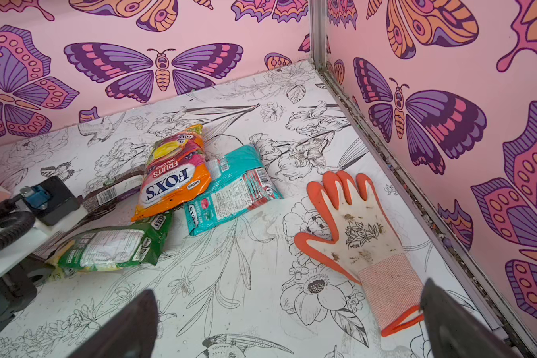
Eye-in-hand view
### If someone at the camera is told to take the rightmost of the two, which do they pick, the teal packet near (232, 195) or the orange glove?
the orange glove

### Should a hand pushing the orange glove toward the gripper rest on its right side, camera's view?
yes

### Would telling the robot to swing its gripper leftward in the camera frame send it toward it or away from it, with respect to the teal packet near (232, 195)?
toward it

